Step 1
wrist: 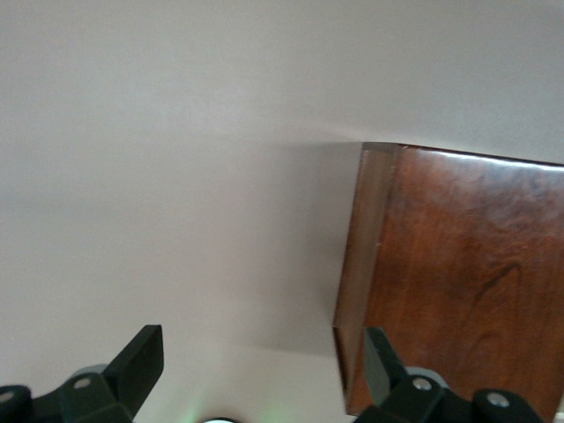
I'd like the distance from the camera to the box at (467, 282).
39.0 cm

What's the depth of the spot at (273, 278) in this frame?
62.8 cm

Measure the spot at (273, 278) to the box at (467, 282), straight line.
33.3 cm

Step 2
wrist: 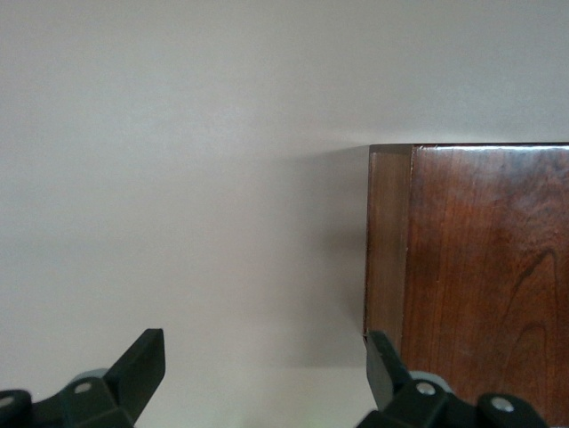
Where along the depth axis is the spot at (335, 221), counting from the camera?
59.1 cm

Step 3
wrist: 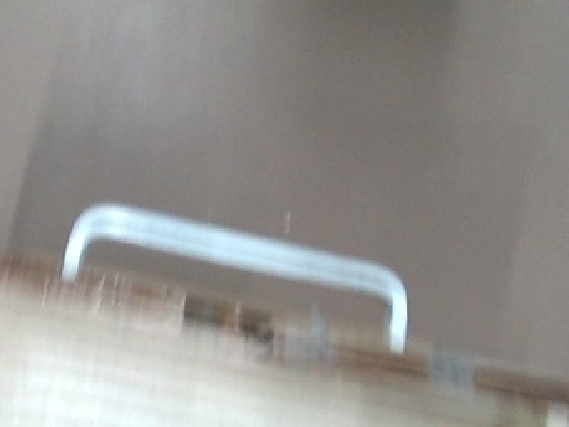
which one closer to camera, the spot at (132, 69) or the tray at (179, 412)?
the tray at (179, 412)

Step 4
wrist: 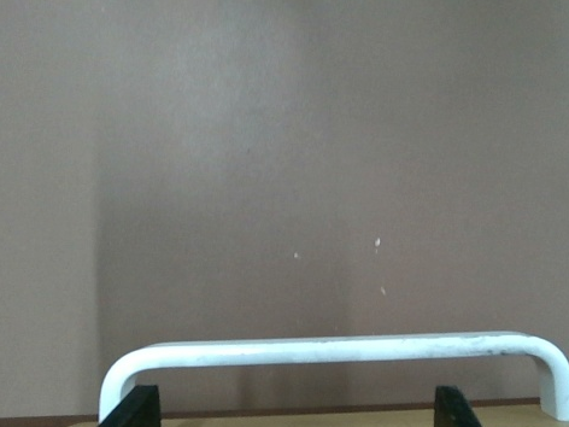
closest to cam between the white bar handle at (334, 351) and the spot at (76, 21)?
the white bar handle at (334, 351)

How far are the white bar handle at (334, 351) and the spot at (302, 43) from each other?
22.5 cm

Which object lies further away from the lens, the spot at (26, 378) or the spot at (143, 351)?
the spot at (26, 378)

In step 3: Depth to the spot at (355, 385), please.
31.8 cm

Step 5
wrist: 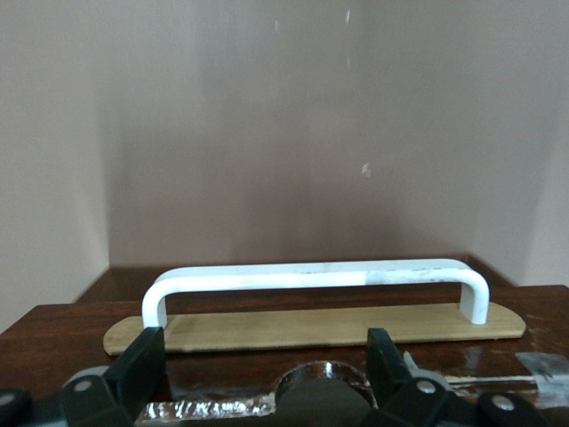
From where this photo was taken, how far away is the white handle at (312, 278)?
15.6 cm

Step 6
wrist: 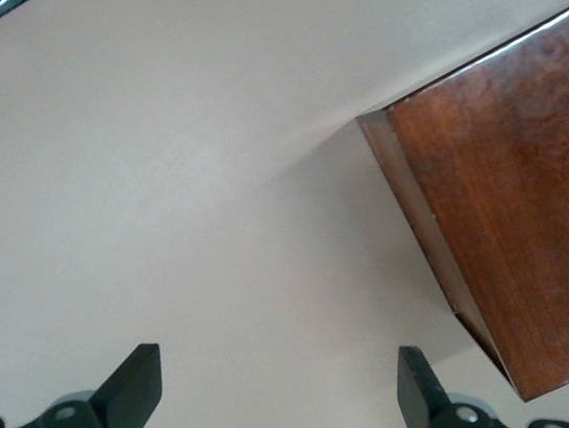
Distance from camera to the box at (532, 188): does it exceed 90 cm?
no

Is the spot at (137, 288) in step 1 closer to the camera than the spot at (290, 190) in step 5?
no

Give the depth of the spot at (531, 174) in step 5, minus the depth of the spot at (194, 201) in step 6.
-30.0 cm

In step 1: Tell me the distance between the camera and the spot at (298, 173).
58.5 cm

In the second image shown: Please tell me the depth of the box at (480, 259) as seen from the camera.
38.0 cm

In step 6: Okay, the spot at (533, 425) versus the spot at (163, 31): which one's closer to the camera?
the spot at (533, 425)

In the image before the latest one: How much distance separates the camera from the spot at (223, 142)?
29.0 cm

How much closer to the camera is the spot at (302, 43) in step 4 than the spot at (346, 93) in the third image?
15.7 cm

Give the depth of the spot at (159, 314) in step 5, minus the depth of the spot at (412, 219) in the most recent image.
-37.6 cm

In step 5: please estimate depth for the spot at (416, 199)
31.3 cm

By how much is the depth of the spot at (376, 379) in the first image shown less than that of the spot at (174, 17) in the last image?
43.1 cm

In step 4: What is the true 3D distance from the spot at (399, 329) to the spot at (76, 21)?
30.1 cm

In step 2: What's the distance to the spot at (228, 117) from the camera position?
56.1 cm

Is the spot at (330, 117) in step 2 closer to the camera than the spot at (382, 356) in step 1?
no

